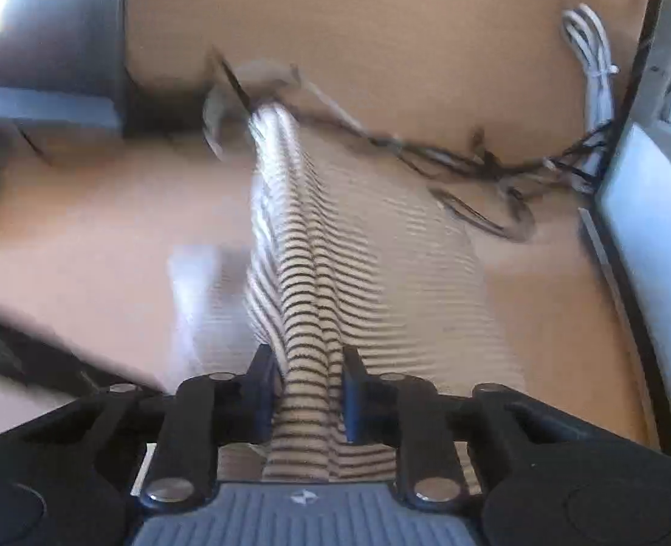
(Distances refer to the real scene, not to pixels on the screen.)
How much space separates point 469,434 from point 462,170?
1.199 ft

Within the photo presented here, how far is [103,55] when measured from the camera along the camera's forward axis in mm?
230

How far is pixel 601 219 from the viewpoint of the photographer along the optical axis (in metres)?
0.367

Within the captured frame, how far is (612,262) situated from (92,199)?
43.3 cm

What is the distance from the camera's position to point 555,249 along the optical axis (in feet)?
1.131

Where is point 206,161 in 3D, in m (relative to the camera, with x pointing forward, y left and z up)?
(0.390, 0.115, 0.101)

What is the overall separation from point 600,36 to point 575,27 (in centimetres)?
2.6

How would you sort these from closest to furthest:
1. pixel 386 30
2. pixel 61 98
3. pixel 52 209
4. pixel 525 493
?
pixel 525 493
pixel 61 98
pixel 52 209
pixel 386 30

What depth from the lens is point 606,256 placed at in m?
0.340

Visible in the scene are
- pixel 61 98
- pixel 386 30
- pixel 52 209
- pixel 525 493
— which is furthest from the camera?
pixel 386 30

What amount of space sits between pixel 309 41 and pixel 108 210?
0.241 meters

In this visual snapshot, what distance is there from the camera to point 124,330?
9.34 inches

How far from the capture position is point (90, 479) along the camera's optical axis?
53 mm

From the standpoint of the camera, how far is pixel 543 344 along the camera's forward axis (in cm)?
26.7

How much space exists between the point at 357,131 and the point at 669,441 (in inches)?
14.90

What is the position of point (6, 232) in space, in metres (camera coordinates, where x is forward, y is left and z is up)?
(0.287, 0.256, 0.029)

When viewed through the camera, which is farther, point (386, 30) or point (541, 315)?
point (386, 30)

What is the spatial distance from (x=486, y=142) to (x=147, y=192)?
32.1 cm

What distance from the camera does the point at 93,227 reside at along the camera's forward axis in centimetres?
30.3

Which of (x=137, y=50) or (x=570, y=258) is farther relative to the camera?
(x=137, y=50)

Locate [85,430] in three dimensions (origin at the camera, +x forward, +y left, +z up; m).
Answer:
(0.071, 0.046, -0.030)

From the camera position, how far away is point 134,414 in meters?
0.080
